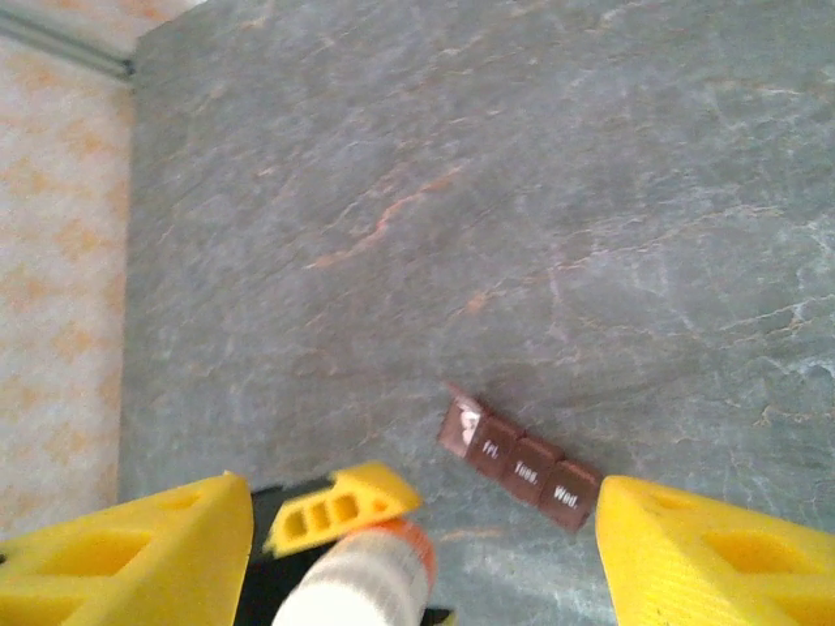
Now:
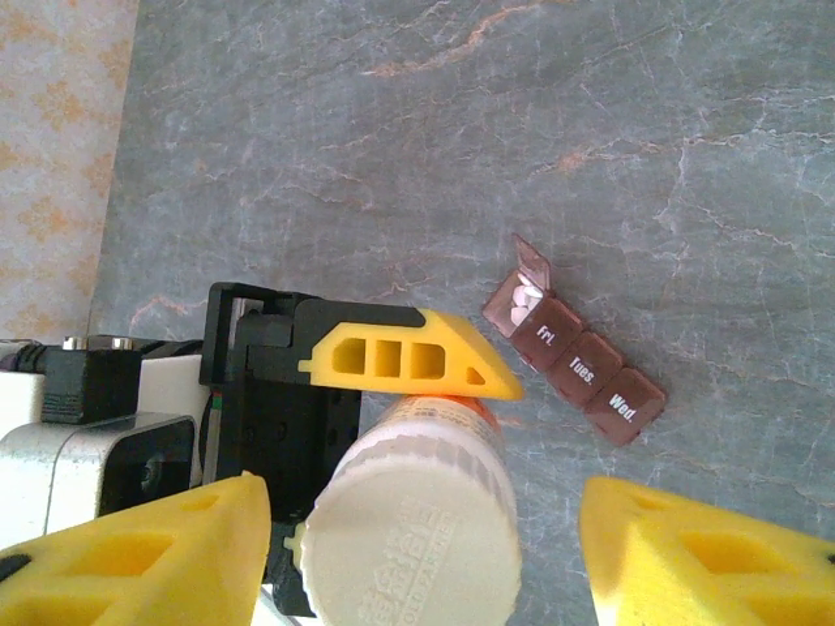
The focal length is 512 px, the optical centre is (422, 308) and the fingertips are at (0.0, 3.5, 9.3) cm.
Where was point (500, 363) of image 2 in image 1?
[403, 488]
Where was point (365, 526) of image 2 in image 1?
out of view
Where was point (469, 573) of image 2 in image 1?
out of view
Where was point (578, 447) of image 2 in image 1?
[550, 541]
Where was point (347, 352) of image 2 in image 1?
[292, 523]
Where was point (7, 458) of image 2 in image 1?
out of view
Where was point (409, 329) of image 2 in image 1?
[327, 490]
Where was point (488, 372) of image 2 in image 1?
[388, 498]
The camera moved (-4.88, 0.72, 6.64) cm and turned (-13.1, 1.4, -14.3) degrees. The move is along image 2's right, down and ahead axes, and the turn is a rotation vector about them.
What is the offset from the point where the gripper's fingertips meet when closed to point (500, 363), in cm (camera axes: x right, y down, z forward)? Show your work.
Match in image 1: (403, 488)
Lens distortion: small
With the camera's turn undone = (403, 488) rotated by (13.1, -1.4, 14.3) degrees = (364, 355)
Shift in x = 364 - 500 = -136 px
Pixels from centre = 364 - 422 = -58 px
Depth = (focal length × move right - pixels from centre × move ahead) / shift = (512 × (-4.88) - (-58) × 6.64) / (-136) = (-2498.56 - (-385.12)) / (-136) = -2113.44 / (-136) = 15.5 cm
Right of the camera = (x - centre x) × depth / focal length = (500 - 422) × 15.5 / 512 = 2.4 cm
Down from the camera = (y - centre y) × depth / focal length = (363 - 308) × 15.5 / 512 = 1.7 cm
From the fingertips = (right, down, depth) - fingertips = (2.4, 1.7, 15.5) - (0.0, 3.5, 9.3) = (2.4, -1.8, 6.2) cm
Between the fingers? no
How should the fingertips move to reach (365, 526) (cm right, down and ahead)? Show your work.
Match in image 1: out of view, so can't triangulate
Estimated depth ≈ 8.9 cm
Right of the camera = (x - centre x) × depth / focal length = (365 - 422) × 8.9 / 512 = -1.0 cm
Down from the camera = (y - centre y) × depth / focal length = (526 - 308) × 8.9 / 512 = 3.8 cm
From the fingertips = (right, down, depth) - fingertips = (-1.0, 3.8, 8.9) - (0.0, 3.5, 9.3) = (-1.0, 0.3, -0.4) cm
Between the fingers? yes
